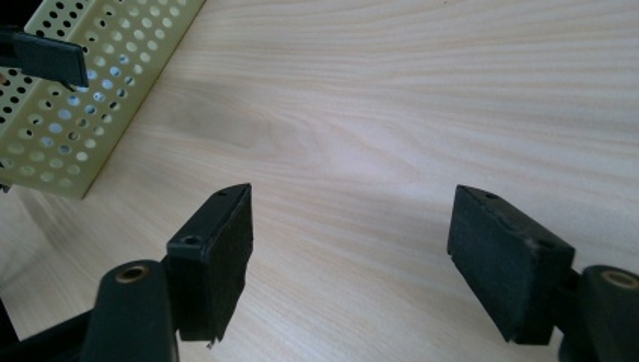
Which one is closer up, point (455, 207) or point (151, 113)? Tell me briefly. Point (455, 207) sits closer.
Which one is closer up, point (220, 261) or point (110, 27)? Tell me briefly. Point (220, 261) sits closer.
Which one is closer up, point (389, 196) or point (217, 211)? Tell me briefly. Point (217, 211) sits closer.
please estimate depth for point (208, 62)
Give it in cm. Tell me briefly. The depth is 31.5 centimeters.
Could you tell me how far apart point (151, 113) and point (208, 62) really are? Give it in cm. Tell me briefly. I'd say 8.2 centimeters.
